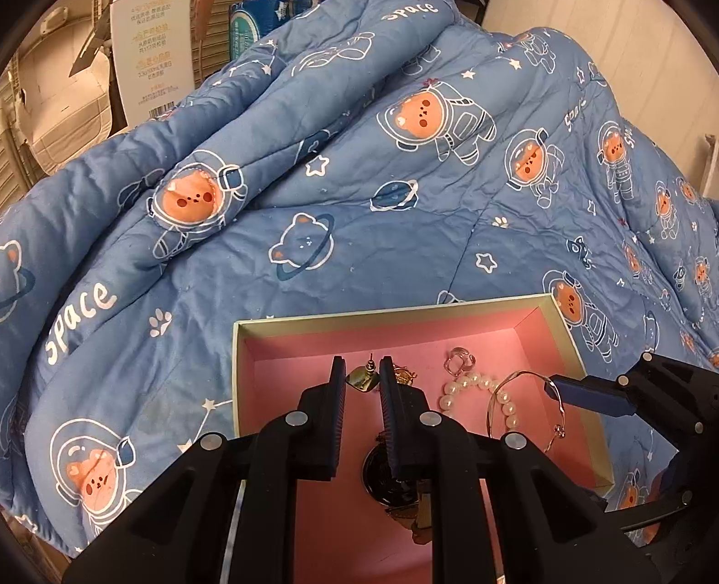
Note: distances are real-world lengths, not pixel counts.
Going straight from pixel x=403, y=103 to pixel x=552, y=212 covers 8.9 inches.
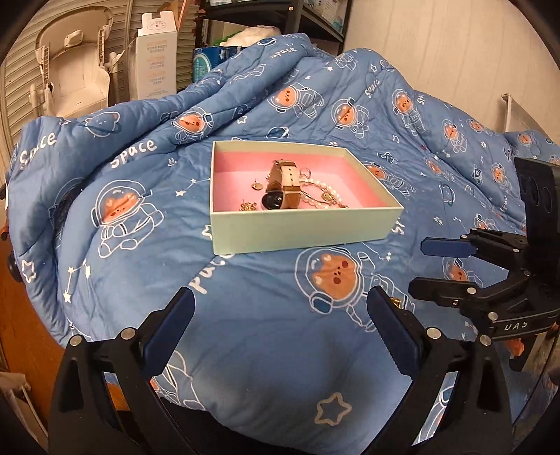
Going straight from pixel x=398, y=239 to pixel x=129, y=234 covers 12.1 inches.
